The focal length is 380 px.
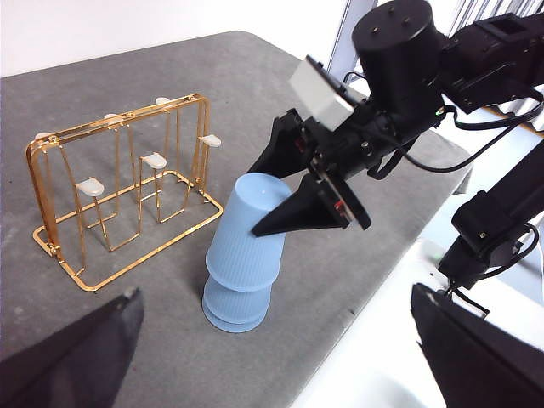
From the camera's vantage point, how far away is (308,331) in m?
0.495

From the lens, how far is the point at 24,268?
475 mm

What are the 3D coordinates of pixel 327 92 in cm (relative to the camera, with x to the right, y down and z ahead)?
(4.2, -9.5, 32.6)

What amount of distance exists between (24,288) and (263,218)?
31.2 centimetres

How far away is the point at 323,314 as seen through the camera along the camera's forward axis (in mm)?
519

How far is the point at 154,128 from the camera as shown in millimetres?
744

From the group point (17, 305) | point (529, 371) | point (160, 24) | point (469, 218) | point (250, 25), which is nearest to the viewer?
point (529, 371)

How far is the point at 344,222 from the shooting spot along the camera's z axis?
346 mm

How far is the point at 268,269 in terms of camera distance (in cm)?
41.7

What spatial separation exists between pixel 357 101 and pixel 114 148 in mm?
490

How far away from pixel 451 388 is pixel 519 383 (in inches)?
1.11

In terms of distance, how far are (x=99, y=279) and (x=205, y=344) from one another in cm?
16.0

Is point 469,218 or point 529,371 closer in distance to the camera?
point 529,371

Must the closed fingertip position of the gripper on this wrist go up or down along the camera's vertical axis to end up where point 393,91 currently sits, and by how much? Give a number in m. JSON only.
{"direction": "up", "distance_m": 0.121}

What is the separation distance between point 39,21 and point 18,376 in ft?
2.933

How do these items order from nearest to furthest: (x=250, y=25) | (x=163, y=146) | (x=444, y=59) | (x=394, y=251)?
(x=444, y=59)
(x=394, y=251)
(x=163, y=146)
(x=250, y=25)

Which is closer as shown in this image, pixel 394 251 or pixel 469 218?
pixel 469 218

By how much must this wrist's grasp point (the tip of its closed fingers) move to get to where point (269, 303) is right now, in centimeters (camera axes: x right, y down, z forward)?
(-1.3, 9.5, 36.6)

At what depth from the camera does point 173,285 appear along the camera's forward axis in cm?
50.2

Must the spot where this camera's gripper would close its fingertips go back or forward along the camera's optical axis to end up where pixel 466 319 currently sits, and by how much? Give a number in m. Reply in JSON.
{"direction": "back", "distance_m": 0.027}

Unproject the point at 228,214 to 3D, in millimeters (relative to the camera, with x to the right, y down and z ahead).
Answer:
(-51, 10, 387)

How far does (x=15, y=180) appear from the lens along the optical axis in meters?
0.575

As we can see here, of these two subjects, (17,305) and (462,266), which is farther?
(462,266)

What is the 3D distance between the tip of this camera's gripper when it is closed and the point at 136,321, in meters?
0.045

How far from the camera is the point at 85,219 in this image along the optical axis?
0.547 m

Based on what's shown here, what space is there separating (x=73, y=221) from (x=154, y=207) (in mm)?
110

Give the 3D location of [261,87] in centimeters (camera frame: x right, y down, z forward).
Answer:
(-4.3, -29.1, 96.5)
